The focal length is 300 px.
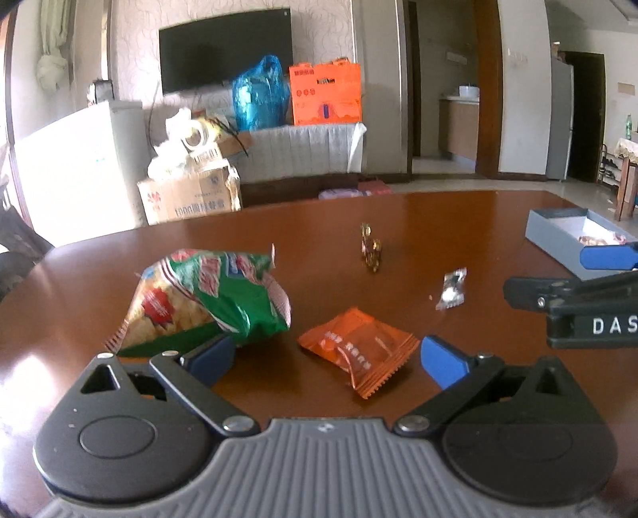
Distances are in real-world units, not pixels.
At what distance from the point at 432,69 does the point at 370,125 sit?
201.8 centimetres

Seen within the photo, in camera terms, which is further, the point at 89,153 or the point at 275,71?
the point at 275,71

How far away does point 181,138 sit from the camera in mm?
1334

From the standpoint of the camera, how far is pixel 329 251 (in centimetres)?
37.1

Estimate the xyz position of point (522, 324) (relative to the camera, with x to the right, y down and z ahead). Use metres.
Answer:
(0.183, 0.055, 0.228)

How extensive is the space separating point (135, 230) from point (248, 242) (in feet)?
0.94

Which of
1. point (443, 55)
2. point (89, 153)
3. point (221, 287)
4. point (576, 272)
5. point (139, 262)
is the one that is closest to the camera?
point (221, 287)

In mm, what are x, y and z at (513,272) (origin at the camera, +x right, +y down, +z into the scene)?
(223, 9, 302)

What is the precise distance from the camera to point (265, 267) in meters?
0.27

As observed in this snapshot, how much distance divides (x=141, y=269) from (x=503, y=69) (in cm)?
318.3

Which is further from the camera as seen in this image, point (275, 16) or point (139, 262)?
point (275, 16)

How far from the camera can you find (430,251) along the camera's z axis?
0.36 m

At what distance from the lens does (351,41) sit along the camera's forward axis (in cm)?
179.2

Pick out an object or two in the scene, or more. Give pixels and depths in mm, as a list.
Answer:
- green chip bag (207, 295): 202 mm
- orange packet (359, 351): 205 mm
- glossy tabletop (399, 223): 437 mm

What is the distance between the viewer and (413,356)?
21.5 centimetres

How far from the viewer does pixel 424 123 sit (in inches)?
133.73

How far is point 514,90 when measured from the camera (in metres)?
2.11

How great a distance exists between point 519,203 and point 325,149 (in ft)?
4.73
